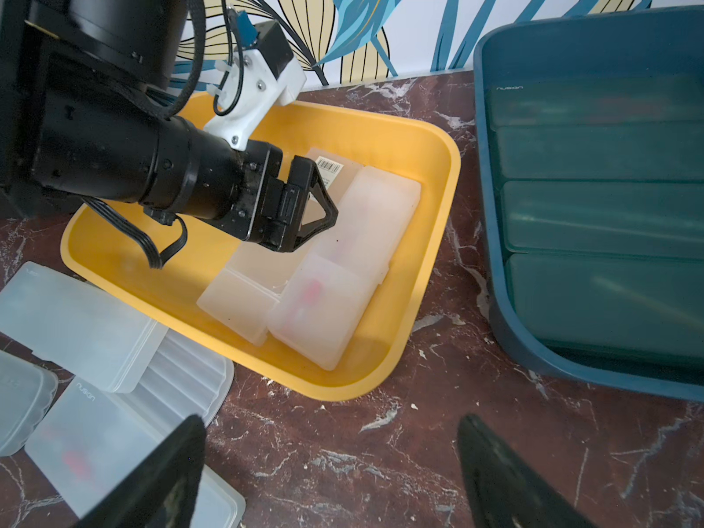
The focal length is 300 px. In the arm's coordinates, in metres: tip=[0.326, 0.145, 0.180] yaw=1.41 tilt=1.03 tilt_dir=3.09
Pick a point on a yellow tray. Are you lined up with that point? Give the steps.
Yellow tray: at (408, 147)
Spot straight below the gripper: (365, 448)
Gap right in the image: about 0.060 m
Gap up in the image: about 0.238 m
Image right, in the arm's axes = (cos(yaw), sin(yaw)) = (cos(1.41), sin(1.41)) = (0.160, 0.987)
Image up, in the arm's axes = (-sin(yaw), cos(yaw)) = (-0.987, 0.160)
Move = gap right * image right + gap up * image up = 0.060 * (0.160, 0.987) + 0.238 * (-0.987, 0.160) = (-0.225, 0.097) m
Target = tip + move = (0.326, 0.145) + (-0.225, 0.097) = (0.101, 0.242) m
Distance to move = sqrt((-0.225)^2 + 0.097^2) = 0.245 m
Lined up (within 0.02 m)? 0.245 >= 0.02, so no
